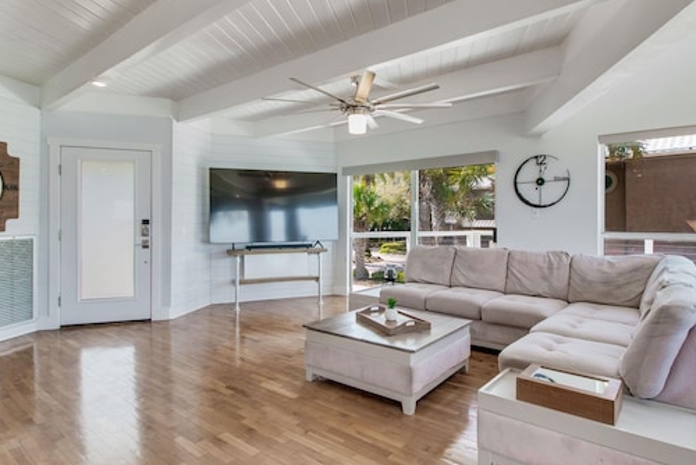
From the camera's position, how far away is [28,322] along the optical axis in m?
4.67

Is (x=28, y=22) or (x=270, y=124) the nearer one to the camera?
(x=28, y=22)

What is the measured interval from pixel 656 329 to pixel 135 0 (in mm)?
3675

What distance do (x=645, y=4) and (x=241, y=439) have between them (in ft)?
10.9

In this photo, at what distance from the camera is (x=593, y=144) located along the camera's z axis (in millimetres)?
4222

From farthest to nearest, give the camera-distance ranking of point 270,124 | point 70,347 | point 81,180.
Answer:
point 270,124, point 81,180, point 70,347

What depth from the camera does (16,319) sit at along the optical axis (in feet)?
14.9

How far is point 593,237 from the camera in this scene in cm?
428

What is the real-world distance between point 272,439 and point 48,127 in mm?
4541

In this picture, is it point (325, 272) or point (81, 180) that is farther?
point (325, 272)

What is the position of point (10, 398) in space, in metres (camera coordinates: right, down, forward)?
(-2.36, 1.17, 2.96)

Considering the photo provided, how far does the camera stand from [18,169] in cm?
448

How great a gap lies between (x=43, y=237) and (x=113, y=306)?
1093 millimetres

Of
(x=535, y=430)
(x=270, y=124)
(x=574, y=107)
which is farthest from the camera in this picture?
(x=270, y=124)

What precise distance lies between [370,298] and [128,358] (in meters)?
2.55

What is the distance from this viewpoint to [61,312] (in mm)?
4860

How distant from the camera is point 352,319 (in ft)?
10.9

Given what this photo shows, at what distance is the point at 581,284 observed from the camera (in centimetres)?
373

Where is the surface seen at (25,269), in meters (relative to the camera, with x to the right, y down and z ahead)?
(-3.55, 0.41, 4.63)

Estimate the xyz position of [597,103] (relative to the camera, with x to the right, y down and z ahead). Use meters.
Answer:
(2.71, -1.39, 4.13)

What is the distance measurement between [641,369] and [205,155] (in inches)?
220

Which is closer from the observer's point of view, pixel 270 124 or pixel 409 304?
pixel 409 304

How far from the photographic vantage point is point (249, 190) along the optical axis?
5839mm
